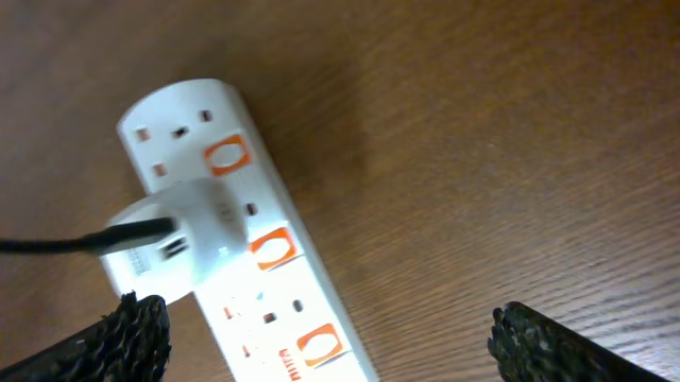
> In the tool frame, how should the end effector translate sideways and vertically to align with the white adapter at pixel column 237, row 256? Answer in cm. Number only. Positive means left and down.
(4.8, 2.6)
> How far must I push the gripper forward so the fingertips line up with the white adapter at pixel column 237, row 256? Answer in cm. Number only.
6.4
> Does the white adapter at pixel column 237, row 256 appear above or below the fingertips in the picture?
above
